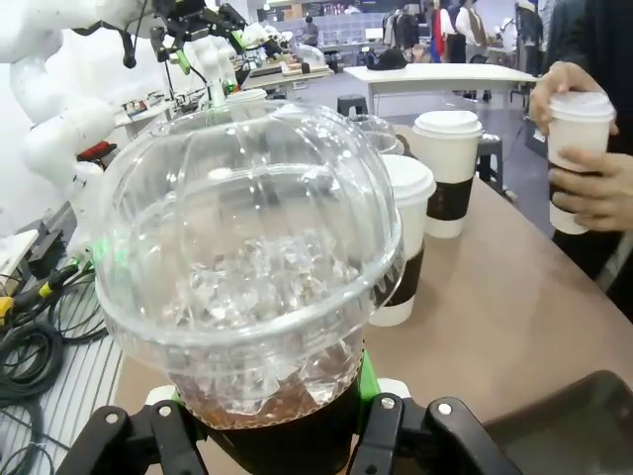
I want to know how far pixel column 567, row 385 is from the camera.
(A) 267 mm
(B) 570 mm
A
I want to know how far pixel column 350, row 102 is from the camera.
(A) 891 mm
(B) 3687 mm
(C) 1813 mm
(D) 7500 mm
B
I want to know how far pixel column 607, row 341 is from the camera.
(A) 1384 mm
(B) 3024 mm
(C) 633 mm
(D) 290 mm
D
